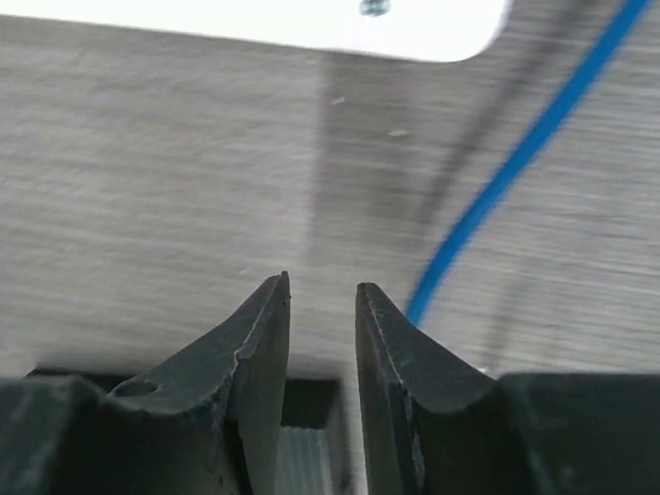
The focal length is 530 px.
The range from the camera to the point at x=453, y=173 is 17.0 centimeters.
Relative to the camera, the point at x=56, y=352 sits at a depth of 23.0 centimeters.
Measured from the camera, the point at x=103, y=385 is 22.7 centimeters away.
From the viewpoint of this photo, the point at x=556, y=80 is 15.4 centimeters away.
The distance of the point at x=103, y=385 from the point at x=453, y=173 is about 17.0 centimeters.
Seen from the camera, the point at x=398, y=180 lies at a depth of 17.4 centimeters.
